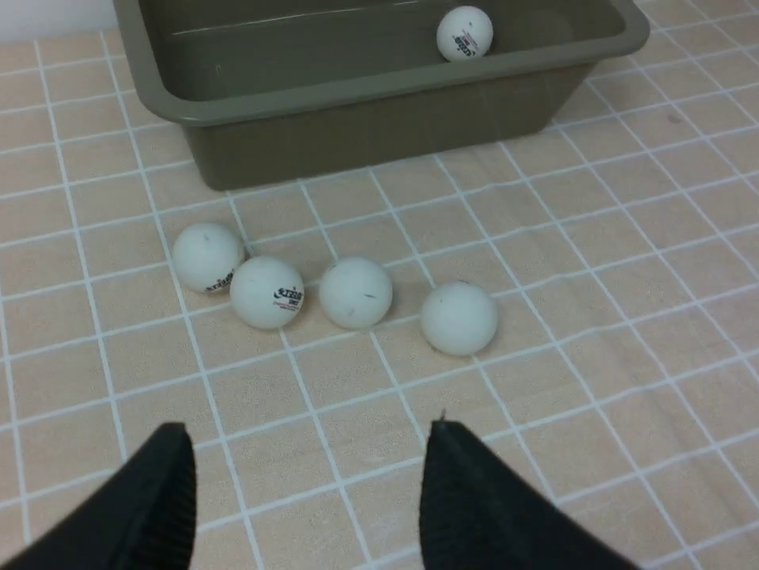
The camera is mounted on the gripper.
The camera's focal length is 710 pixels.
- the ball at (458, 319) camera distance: 36.3 cm.
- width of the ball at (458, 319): 3.9 cm.
